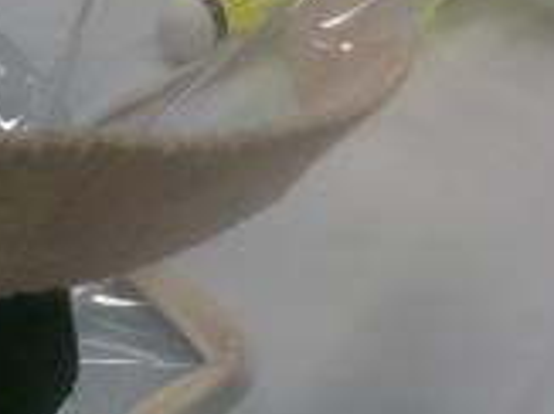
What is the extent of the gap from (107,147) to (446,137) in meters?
0.226

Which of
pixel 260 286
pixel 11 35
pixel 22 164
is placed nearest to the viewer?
pixel 22 164

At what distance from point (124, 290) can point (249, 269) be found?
0.120ft

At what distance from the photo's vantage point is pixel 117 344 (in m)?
0.182

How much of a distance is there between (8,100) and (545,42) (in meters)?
0.230

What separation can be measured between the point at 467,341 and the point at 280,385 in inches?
2.13

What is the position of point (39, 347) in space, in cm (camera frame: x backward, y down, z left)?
(-8.2, 1.5, 2.6)

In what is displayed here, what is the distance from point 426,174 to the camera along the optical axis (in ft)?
0.824

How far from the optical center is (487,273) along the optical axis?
21.9 centimetres

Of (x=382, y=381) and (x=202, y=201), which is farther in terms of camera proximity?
(x=382, y=381)

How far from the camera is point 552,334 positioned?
20.5 cm

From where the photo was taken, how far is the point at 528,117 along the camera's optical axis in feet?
0.934

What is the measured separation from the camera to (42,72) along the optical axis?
274 mm

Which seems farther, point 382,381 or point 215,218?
point 382,381

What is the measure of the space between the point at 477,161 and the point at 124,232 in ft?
0.689

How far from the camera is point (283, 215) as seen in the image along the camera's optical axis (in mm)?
229

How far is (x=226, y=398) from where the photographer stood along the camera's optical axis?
179 millimetres

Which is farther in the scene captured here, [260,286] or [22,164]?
[260,286]

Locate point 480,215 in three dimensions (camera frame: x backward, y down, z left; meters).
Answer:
(-0.239, 0.003, -0.068)

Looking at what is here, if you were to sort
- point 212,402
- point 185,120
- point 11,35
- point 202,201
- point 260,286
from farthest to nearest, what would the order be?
point 11,35, point 185,120, point 260,286, point 212,402, point 202,201

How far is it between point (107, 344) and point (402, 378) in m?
0.074

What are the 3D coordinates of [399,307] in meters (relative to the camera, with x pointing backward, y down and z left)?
(-0.206, 0.028, -0.035)

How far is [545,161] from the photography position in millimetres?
265
